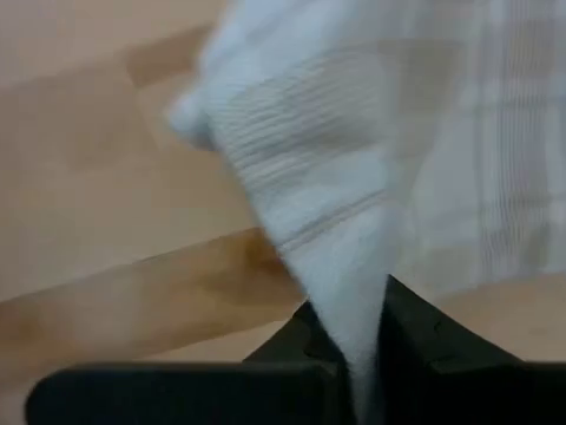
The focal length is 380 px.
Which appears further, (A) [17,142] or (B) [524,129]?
(A) [17,142]

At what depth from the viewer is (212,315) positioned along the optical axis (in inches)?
7.37

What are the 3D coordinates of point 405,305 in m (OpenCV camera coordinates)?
(0.025, 0.019, 0.076)

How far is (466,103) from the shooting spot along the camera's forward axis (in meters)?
0.151

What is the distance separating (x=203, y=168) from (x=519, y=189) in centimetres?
13.9

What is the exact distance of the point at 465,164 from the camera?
0.502 ft

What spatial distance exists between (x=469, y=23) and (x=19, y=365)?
0.850ft

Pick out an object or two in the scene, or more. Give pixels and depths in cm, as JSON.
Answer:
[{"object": "cloth", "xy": [359, 342], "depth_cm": 7.4}]

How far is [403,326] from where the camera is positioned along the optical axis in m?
0.068

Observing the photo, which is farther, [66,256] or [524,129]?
[66,256]

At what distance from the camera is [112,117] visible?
0.594 ft

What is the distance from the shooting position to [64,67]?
7.11 inches

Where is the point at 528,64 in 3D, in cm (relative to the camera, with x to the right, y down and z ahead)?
(9.9, -6.0, 14.4)

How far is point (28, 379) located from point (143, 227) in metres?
0.098

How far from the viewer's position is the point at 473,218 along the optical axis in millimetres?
156

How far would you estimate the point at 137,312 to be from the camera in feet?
0.626

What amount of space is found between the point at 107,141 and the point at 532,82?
186mm
